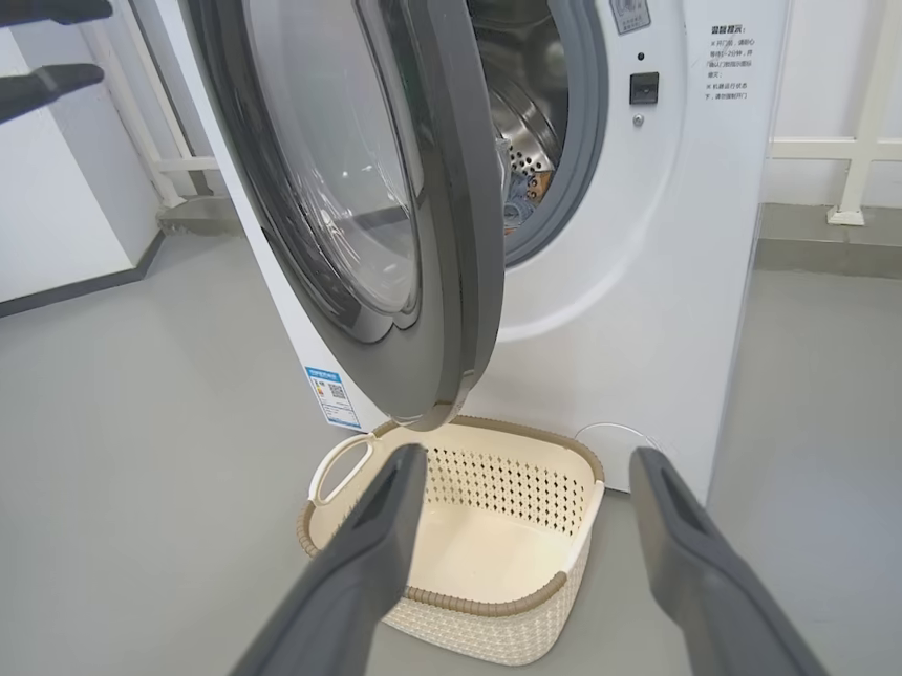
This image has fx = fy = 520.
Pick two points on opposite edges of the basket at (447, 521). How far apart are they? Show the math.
Actual size: about 23.1 cm
Edge pixels: (414, 636), (478, 418)
Size in pixels = sqrt((478 - 414)^2 + (636 - 418)^2) = 227 px
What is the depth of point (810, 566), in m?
0.526
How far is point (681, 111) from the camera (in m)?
0.377
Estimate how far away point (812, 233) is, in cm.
105.3
